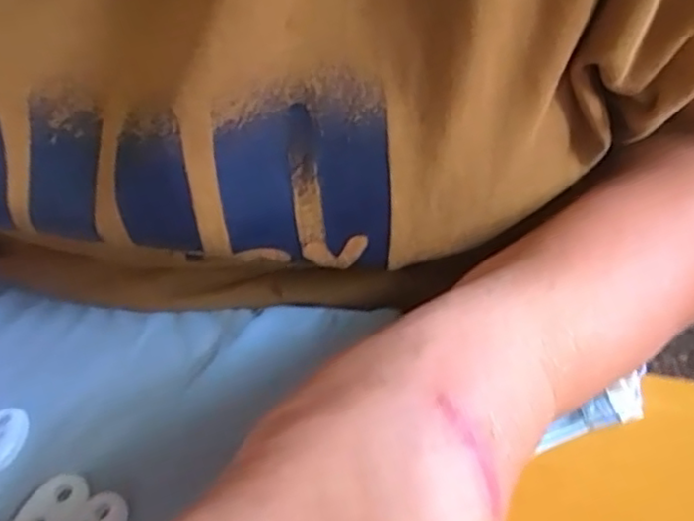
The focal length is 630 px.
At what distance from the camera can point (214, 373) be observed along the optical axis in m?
0.222

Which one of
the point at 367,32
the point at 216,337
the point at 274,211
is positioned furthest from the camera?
the point at 216,337

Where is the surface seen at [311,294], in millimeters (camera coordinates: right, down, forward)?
(-13, 13, 243)

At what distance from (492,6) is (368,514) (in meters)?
0.117

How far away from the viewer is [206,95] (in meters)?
0.156

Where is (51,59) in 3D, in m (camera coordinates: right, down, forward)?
(-0.076, -0.052, 0.168)

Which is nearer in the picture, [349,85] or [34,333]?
[349,85]

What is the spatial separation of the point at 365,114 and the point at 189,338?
11.5cm

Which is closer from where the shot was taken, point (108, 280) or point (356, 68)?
point (356, 68)

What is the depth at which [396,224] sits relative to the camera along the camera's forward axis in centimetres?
19.2

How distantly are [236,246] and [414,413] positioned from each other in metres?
0.086

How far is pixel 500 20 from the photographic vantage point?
153 millimetres

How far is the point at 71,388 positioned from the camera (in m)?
0.232

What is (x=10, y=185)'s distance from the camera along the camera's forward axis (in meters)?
0.182

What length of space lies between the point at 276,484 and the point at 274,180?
89 mm

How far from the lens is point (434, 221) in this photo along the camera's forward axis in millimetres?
197

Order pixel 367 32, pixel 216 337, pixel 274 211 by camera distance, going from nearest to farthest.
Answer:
pixel 367 32, pixel 274 211, pixel 216 337

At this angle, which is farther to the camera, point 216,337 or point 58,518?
point 216,337

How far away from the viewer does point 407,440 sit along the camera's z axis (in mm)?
120

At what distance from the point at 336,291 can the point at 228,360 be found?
0.155 feet

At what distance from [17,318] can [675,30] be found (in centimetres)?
25.5

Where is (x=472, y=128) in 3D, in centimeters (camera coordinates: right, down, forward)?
(3.5, -3.7, 17.3)

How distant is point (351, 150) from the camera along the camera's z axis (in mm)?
173
